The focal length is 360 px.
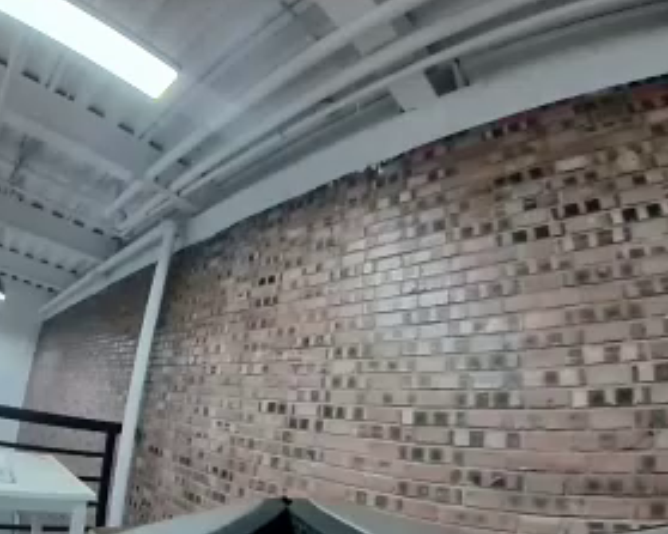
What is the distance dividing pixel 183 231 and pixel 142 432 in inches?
63.37

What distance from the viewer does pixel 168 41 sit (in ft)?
5.884

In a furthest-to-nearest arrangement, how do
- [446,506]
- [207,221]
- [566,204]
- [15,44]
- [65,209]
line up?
[65,209]
[207,221]
[15,44]
[566,204]
[446,506]

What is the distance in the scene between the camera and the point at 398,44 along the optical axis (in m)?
1.457

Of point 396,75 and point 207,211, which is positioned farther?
point 207,211

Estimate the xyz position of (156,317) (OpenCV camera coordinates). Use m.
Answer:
(-1.255, 0.336, 2.362)

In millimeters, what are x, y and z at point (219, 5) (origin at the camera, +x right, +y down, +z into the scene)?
(-531, -1338, 1612)

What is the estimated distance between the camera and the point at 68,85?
1994 mm

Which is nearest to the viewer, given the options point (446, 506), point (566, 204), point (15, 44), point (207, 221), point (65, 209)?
point (446, 506)

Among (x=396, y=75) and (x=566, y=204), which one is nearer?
(x=566, y=204)

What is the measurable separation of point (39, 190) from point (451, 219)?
11.439 ft

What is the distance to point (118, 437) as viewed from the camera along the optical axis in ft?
6.923

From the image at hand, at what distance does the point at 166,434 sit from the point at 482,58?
9.086 feet

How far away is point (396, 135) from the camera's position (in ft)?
5.904

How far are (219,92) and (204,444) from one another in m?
2.137

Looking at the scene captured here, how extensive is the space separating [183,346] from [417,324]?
1.615 m

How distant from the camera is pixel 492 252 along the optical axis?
4.289ft

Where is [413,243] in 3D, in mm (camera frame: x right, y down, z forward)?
(329, -103, 1525)

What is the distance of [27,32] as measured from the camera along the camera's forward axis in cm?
156.1

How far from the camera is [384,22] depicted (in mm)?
1431

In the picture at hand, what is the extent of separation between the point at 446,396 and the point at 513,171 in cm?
89.6

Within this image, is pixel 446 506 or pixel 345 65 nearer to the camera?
pixel 446 506

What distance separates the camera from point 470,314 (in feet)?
4.155
